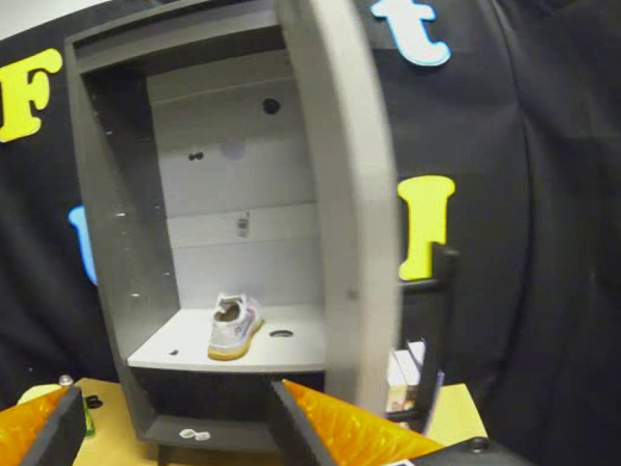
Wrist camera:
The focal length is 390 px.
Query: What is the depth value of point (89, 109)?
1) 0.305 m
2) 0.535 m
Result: 2
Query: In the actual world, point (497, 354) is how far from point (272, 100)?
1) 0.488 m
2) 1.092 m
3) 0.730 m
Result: 2
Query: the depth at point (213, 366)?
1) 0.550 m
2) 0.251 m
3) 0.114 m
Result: 1
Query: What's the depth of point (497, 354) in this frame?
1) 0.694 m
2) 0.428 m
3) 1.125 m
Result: 3
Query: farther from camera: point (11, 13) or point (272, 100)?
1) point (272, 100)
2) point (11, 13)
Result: 2
